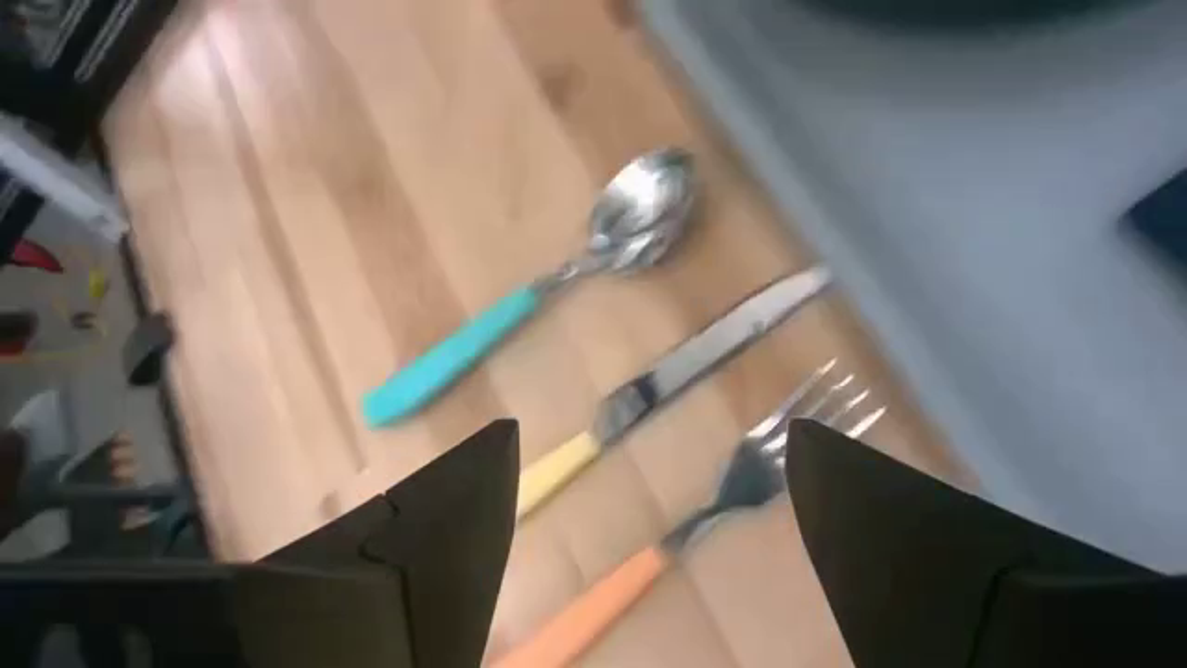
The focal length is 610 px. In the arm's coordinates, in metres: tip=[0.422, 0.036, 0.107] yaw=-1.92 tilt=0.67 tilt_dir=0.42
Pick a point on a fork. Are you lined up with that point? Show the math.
Fork: pixel (752, 481)
Where the gripper would land if lowered straight down: (786, 419)
Offset right in the picture ≈ -0.013 m
Offset up in the picture ≈ -0.023 m
Picture right, in the arm's axes = (cos(yaw), sin(yaw)) = (cos(-1.92), sin(-1.92)) = (-0.342, -0.940)
Picture up, in the arm's axes = (-sin(yaw), cos(yaw)) = (0.940, -0.342)
Move = offset right * picture right + offset up * picture up = -0.013 * (-0.342, -0.940) + (-0.023) * (0.940, -0.342) = (-0.017, 0.020) m
Target = tip + move = (0.422, 0.036) + (-0.017, 0.020) = (0.405, 0.056) m
Distance to move = sqrt((-0.017)^2 + 0.020^2) = 0.026 m
Lined up (within 0.02 m)? 0.026 >= 0.02, so no
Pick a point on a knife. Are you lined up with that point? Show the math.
Knife: pixel (765, 308)
Where the gripper would land if lowered straight down: (786, 419)
Offset right in the picture ≈ -0.007 m
Offset up in the picture ≈ 0.039 m
Picture right, in the arm's axes = (cos(yaw), sin(yaw)) = (cos(-1.92), sin(-1.92)) = (-0.342, -0.940)
Picture up, in the arm's axes = (-sin(yaw), cos(yaw)) = (0.940, -0.342)
Move = offset right * picture right + offset up * picture up = -0.007 * (-0.342, -0.940) + 0.039 * (0.940, -0.342) = (0.039, -0.007) m
Target = tip + move = (0.422, 0.036) + (0.039, -0.007) = (0.461, 0.029) m
Distance to move = sqrt(0.039^2 + (-0.007)^2) = 0.040 m
Lined up (within 0.02 m)? 0.040 >= 0.02, so no
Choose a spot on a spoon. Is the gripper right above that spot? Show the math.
Spoon: pixel (640, 212)
Where the gripper would land if lowered straight down: (786, 419)
Offset right in the picture ≈ -0.048 m
Offset up in the picture ≈ 0.077 m
Picture right, in the arm's axes = (cos(yaw), sin(yaw)) = (cos(-1.92), sin(-1.92)) = (-0.342, -0.940)
Picture up, in the arm's axes = (-sin(yaw), cos(yaw)) = (0.940, -0.342)
Move = offset right * picture right + offset up * picture up = -0.048 * (-0.342, -0.940) + 0.077 * (0.940, -0.342) = (0.089, 0.019) m
Target = tip + move = (0.422, 0.036) + (0.089, 0.019) = (0.511, 0.055) m
Distance to move = sqrt(0.089^2 + 0.019^2) = 0.091 m
Lined up (within 0.02 m)? 0.091 >= 0.02, so no
